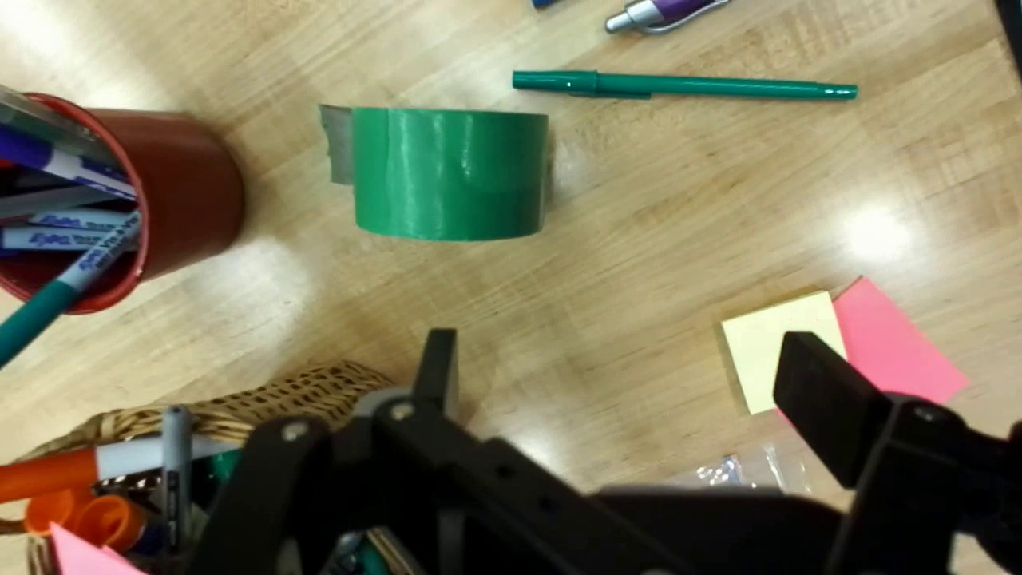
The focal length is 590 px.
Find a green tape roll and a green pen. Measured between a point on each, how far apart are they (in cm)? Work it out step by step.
Green tape roll: at (450, 174), depth: about 21.3 cm
Green pen: at (686, 84), depth: about 26.6 cm
Offset in the image plane: about 11.3 cm
Depth offset = 26.6 - 21.3 = 5.3 cm
Straight-line distance = sqrt(offset in the image plane^2 + depth offset^2) = sqrt(11.3^2 + 5.3^2) = 12.5 cm
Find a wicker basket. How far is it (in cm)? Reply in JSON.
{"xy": [296, 395], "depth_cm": 26.7}
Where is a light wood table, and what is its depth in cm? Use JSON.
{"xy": [623, 280], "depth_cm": 30.3}
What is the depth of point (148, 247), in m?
0.24
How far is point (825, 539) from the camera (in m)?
0.08
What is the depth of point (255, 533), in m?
0.08
